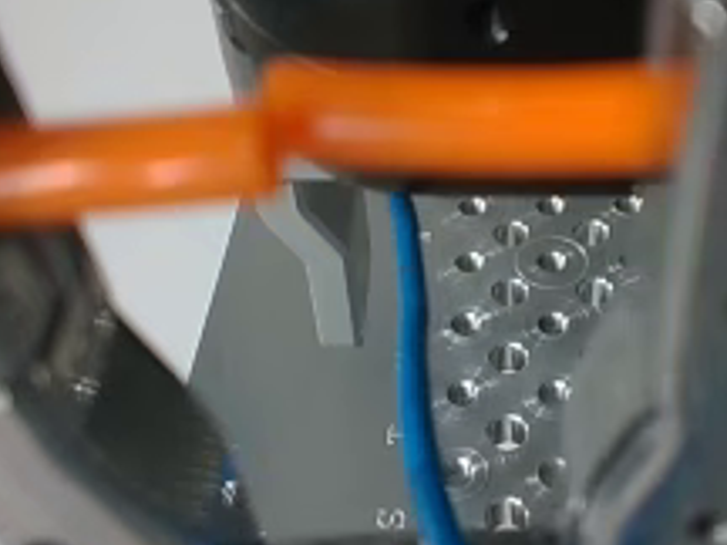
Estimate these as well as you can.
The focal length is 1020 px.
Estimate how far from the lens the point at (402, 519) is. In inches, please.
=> around 7.9in
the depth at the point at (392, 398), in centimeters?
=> around 22.3cm
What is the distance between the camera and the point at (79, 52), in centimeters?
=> around 40.4cm
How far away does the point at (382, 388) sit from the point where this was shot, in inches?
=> around 8.9in
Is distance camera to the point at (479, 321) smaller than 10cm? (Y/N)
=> N
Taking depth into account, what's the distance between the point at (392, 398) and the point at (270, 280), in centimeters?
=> around 4.9cm
